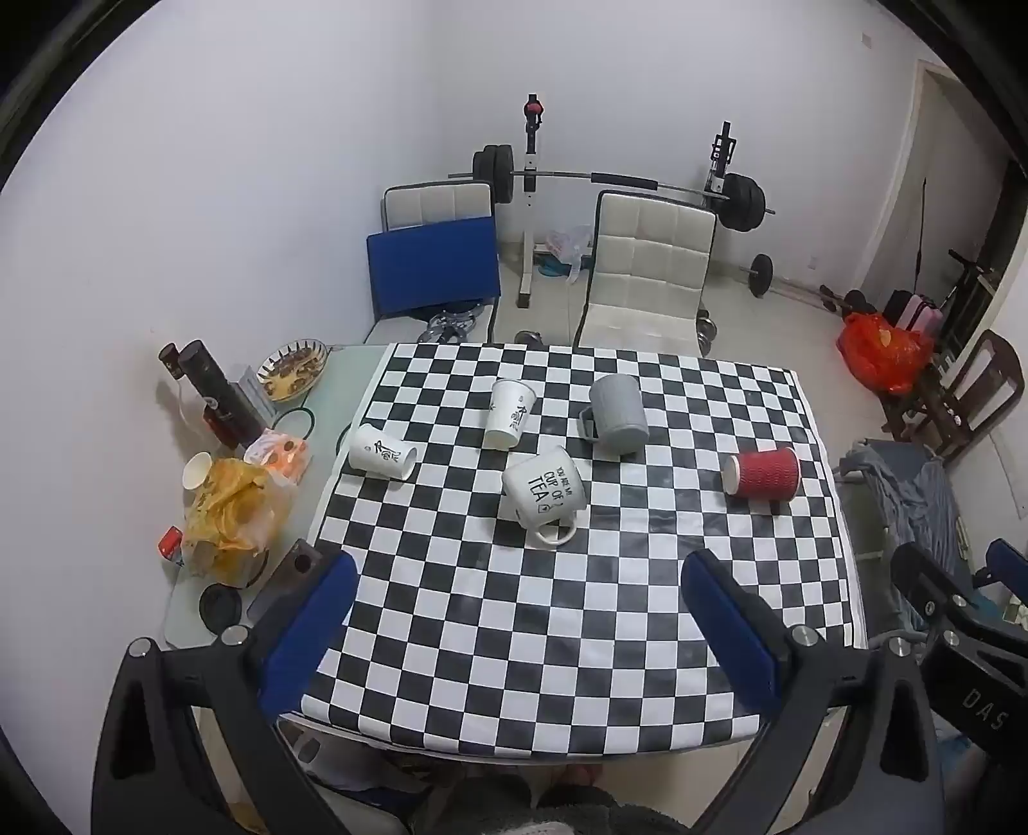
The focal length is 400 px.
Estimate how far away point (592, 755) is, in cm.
36.3
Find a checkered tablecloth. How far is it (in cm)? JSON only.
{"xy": [579, 643], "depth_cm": 45.4}
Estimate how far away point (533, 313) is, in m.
2.018
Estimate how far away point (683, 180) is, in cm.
183.0
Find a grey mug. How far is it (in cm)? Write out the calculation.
Position in the image: (617, 407)
Endpoints: (603, 377), (619, 457)
Span in the image = sqrt((619 - 603)^2 + (457 - 377)^2) = 82 px
Actual span: about 12.9 cm
Depth = focal length * actual span / span in the image = 400 * 12.9 / 82 = 62.9 cm
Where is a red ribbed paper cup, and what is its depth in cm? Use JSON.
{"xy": [763, 473], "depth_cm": 51.7}
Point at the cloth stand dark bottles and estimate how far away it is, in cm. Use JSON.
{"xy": [216, 392], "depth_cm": 48.9}
